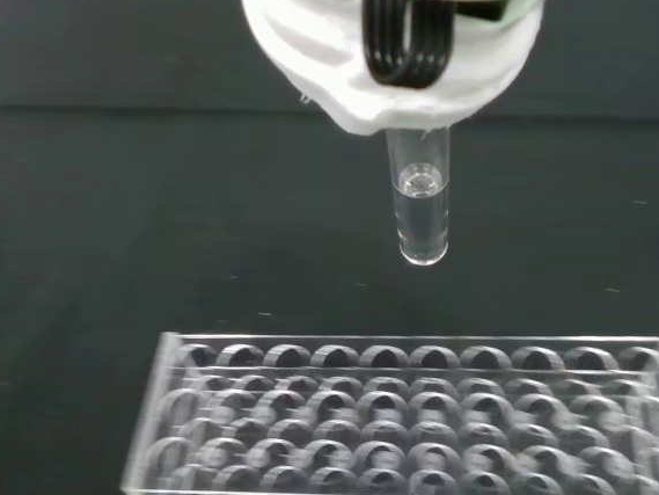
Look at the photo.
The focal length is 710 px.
Q1. hey which is further back, the surface at (162,16) or the surface at (72,173)
A1. the surface at (162,16)

Q2. Between the surface at (207,147) and the surface at (291,334), what's closest to the camera?
A2. the surface at (291,334)

Q3. What is the depth value of the surface at (498,313)?
A3. approximately 43.0 cm

